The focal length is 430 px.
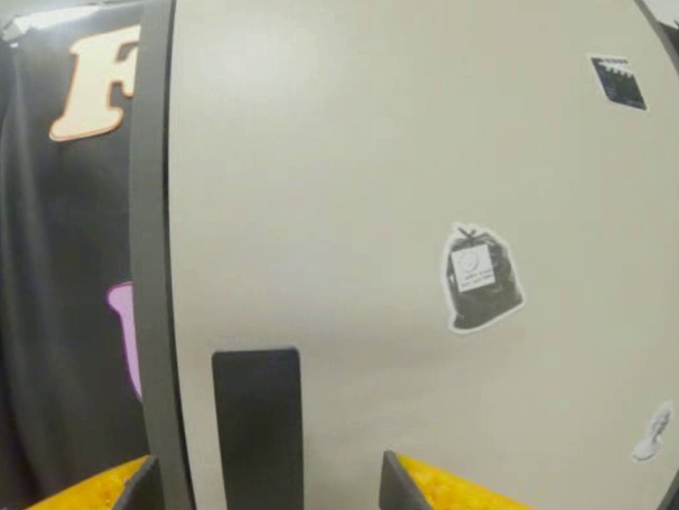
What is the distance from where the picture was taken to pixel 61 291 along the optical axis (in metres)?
0.593

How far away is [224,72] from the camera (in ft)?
0.552

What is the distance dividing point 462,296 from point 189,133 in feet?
0.447

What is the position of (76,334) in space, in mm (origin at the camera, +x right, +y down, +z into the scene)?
(-423, 142, 585)

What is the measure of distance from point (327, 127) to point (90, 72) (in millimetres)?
747

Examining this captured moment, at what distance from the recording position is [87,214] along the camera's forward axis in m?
0.609

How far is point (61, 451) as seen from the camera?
55.6 centimetres

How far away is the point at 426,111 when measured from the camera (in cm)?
17.8

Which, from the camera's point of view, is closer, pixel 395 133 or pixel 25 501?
pixel 395 133

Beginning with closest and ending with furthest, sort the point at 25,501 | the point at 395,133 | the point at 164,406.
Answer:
the point at 164,406 < the point at 395,133 < the point at 25,501

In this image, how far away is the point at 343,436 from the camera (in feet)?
0.524

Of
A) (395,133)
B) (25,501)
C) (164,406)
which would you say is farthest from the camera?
(25,501)

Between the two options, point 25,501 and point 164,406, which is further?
point 25,501

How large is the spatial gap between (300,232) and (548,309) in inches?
4.59

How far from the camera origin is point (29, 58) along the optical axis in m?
0.669

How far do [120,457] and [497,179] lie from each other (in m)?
0.709

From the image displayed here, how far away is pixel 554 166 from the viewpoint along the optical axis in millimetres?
183

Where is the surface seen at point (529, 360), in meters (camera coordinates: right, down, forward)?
(0.087, 0.051, 0.173)

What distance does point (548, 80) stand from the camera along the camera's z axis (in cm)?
18.9

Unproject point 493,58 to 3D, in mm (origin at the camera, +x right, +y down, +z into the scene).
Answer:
(81, -115, 186)

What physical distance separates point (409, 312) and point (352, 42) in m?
0.142

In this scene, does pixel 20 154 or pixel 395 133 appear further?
pixel 20 154

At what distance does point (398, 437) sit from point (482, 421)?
0.130 feet
